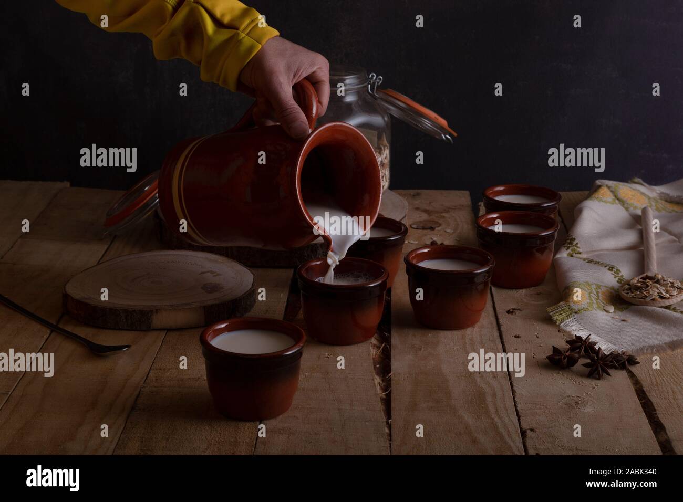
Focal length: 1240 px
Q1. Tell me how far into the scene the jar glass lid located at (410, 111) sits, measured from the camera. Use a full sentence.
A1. The depth of the jar glass lid located at (410, 111) is 131.9 centimeters.

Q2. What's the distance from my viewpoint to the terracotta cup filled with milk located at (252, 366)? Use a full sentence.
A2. Seen from the camera, the terracotta cup filled with milk located at (252, 366) lies at a depth of 94.8 centimeters.

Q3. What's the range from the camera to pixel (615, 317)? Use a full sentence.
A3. The distance between the lens and pixel (615, 317) is 114.0 centimeters.

